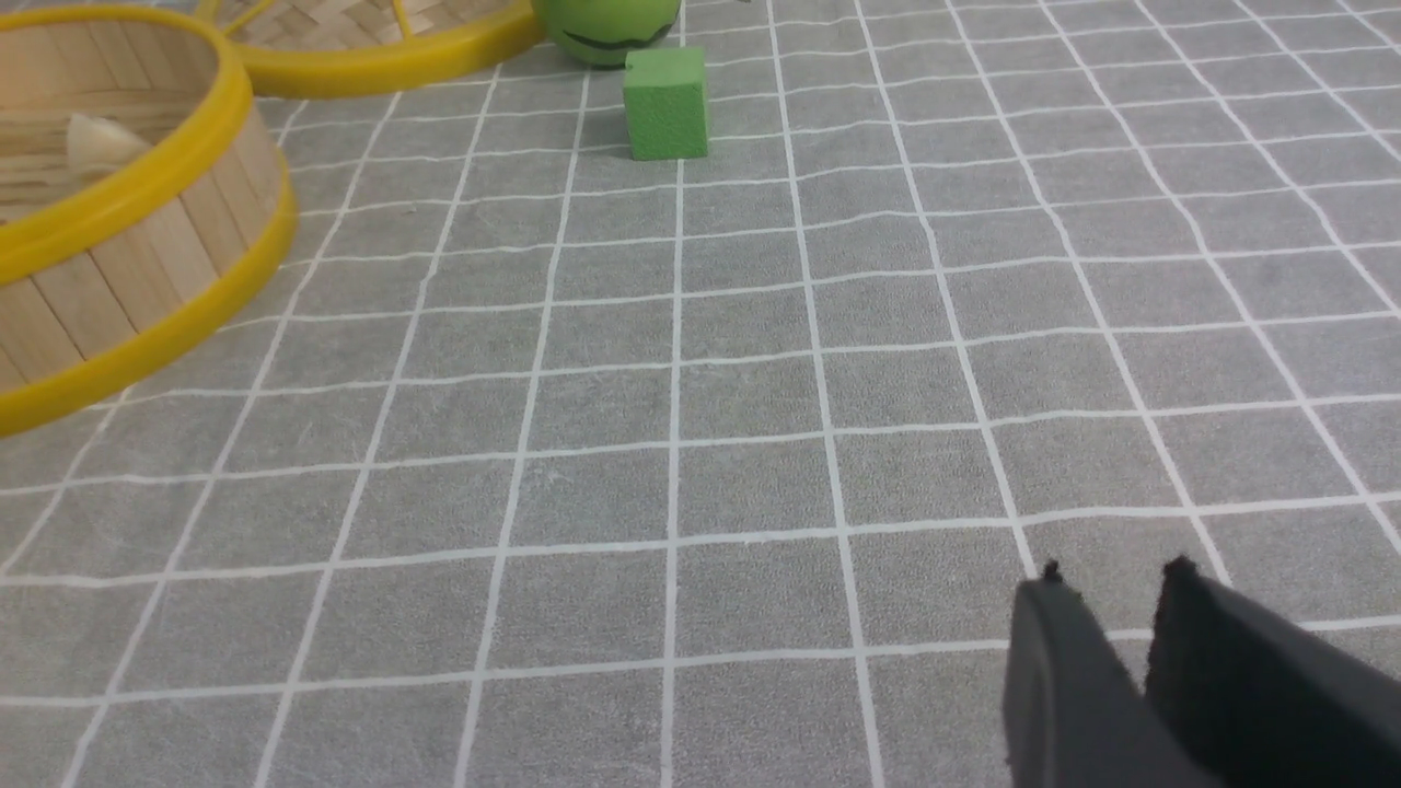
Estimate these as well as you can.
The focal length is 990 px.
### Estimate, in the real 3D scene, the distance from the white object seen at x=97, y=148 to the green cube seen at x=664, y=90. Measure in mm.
220 millimeters

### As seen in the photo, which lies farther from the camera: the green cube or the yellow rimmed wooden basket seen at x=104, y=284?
the green cube

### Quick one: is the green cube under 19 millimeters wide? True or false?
false

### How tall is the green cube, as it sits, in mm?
36 millimeters

